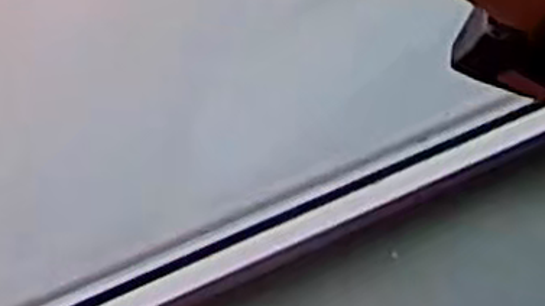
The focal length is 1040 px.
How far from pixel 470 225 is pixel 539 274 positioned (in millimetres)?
68

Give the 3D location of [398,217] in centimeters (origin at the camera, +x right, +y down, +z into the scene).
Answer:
(10.2, 5.3, 87.4)

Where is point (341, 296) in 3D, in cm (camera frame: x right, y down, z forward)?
(5.7, 12.0, 88.5)

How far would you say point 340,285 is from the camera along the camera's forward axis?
2.897 feet

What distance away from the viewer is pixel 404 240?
880 millimetres

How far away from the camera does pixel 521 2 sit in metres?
0.406

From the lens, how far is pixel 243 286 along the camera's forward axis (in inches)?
34.27

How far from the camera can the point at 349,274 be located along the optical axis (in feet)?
2.897

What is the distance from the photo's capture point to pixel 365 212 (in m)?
0.871

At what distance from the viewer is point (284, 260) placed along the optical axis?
0.865m

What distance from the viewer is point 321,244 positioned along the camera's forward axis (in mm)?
871

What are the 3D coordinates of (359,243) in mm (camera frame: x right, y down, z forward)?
(71, 75, 879)

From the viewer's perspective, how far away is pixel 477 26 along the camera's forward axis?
17.65 inches

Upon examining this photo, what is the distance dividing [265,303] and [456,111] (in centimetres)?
22.1
